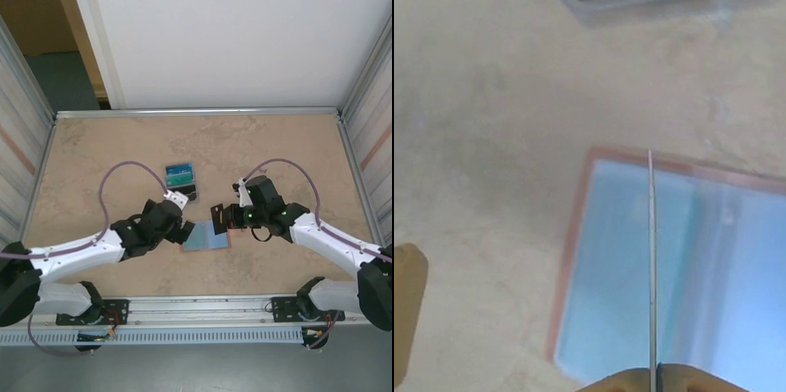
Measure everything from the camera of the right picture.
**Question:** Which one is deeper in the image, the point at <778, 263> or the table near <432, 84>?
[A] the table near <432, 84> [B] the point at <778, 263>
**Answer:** A

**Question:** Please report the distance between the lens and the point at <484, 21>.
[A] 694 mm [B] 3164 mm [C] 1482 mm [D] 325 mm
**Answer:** D

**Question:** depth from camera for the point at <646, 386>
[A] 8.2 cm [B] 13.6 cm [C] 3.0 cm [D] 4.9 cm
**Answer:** A

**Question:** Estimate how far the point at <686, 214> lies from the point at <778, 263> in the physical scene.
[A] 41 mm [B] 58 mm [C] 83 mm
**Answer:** A

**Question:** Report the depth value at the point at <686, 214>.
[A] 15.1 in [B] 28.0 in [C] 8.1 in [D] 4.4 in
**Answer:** C

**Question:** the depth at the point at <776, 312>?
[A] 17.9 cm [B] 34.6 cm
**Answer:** A

